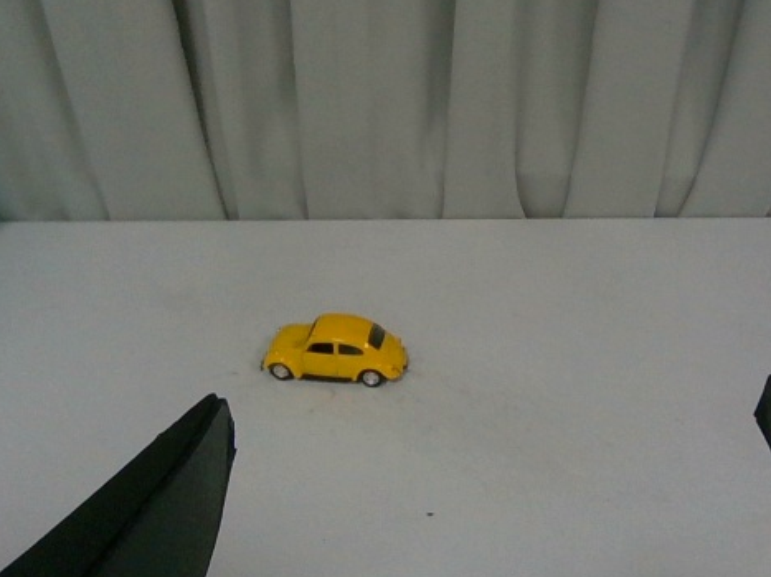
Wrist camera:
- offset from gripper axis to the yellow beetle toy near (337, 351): Left: 6 centimeters, down: 22 centimeters
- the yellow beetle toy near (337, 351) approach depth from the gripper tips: 29 centimeters
